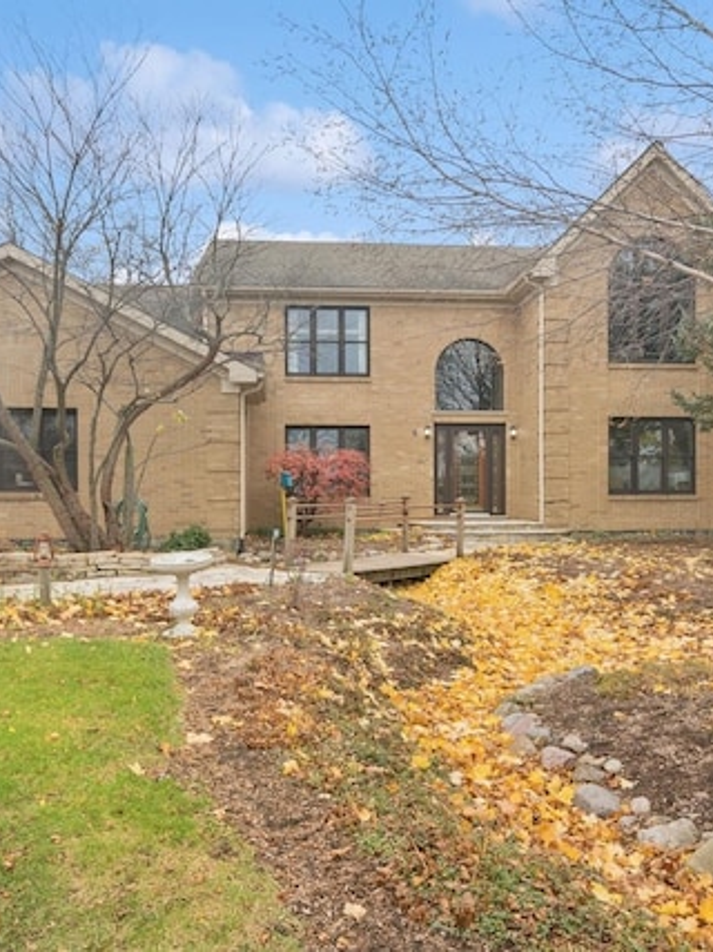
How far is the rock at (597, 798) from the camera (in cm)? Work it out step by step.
Opposite edges: (574, 792), (620, 808)
Actual size ~ 27.4 cm
Apparent size = sqrt((620 - 574)**2 + (808 - 792)**2) = 49 px
Focal length ~ 760 px
Distance from the camera = focal length * actual size / apparent size = 760 * 27.4 / 49 = 425.0 cm
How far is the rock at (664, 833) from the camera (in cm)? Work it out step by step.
Opposite edges: (638, 840), (699, 832)
Actual size ~ 30.9 cm
Apparent size = sqrt((699 - 638)**2 + (840 - 832)**2) = 62 px
Distance from the camera = focal length * actual size / apparent size = 760 * 30.9 / 62 = 378.8 cm
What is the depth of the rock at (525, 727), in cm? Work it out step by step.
Opposite edges: (502, 720), (549, 731)
Actual size ~ 33.7 cm
Apparent size = sqrt((549 - 502)**2 + (731 - 720)**2) = 48 px
Distance from the camera = focal length * actual size / apparent size = 760 * 33.7 / 48 = 533.6 cm
